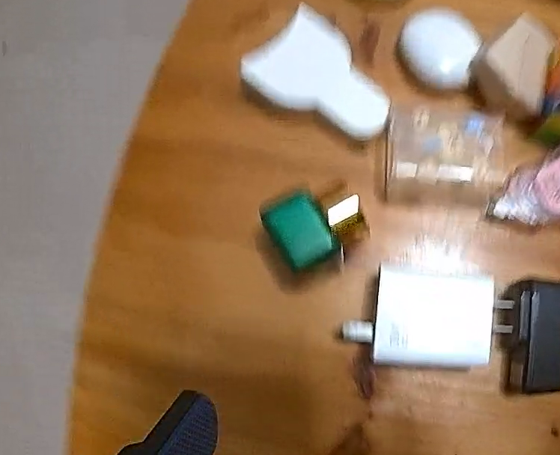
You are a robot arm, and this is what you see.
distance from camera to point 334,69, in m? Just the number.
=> 0.252
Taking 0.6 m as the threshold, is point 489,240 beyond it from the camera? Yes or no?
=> no
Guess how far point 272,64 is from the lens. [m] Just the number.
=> 0.254
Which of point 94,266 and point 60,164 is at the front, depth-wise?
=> point 94,266
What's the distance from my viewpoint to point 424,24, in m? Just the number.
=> 0.250
